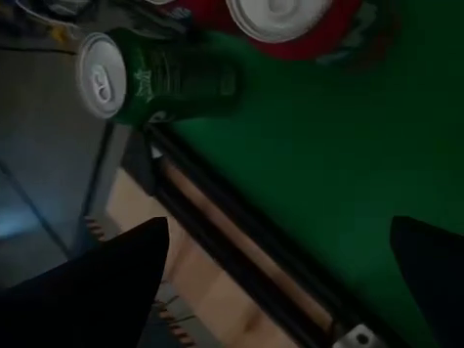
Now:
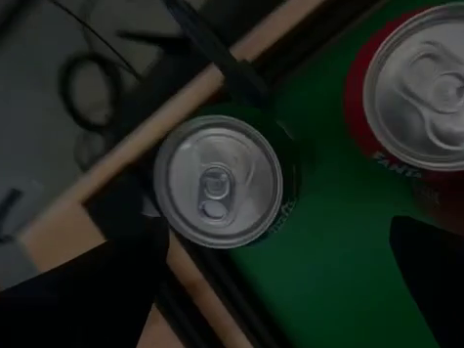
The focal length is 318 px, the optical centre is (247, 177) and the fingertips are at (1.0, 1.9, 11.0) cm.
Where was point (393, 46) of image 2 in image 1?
out of view
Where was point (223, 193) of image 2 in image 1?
[105, 82]
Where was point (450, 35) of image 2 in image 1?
out of view
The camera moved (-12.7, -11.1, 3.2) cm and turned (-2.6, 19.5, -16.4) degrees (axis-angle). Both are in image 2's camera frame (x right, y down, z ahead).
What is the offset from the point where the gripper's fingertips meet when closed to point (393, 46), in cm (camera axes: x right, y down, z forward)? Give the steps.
In image 1: out of view, so can't triangulate
Estimated depth ≈ 10.6 cm
Right of the camera = (x - centre x) × depth / focal length = (393 - 247) × 10.6 / 318 = 4.9 cm
Down from the camera = (y - centre y) × depth / focal length = (46 - 177) × 10.6 / 318 = -4.4 cm
Offset = (right, down, depth) - fingertips = (4.9, -4.4, 10.6) - (1.0, 1.9, 11.0) = (3.9, -6.3, -0.4) cm
Would closing now pinch that exact spot? no
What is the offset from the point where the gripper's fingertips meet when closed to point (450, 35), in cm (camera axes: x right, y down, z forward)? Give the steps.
In image 1: out of view, so can't triangulate
Estimated depth ≈ 9.9 cm
Right of the camera = (x - centre x) × depth / focal length = (450 - 247) × 9.9 / 318 = 6.3 cm
Down from the camera = (y - centre y) × depth / focal length = (35 - 177) × 9.9 / 318 = -4.4 cm
Offset = (right, down, depth) - fingertips = (6.3, -4.4, 9.9) - (1.0, 1.9, 11.0) = (5.3, -6.3, -1.1) cm
Would closing now pinch that exact spot? no
